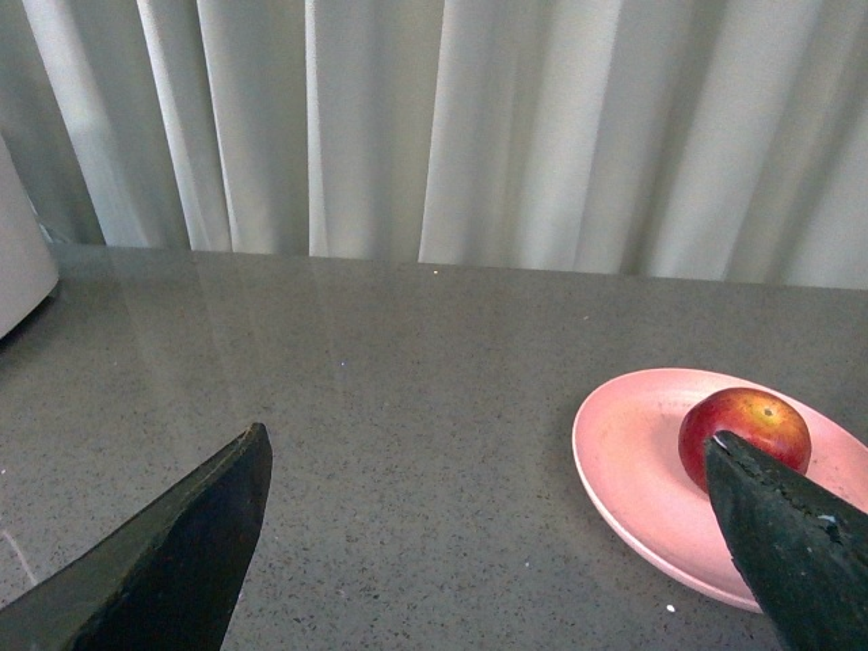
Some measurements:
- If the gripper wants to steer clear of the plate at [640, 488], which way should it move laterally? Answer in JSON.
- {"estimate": "left"}
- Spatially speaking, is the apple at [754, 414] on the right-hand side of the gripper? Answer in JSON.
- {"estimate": true}
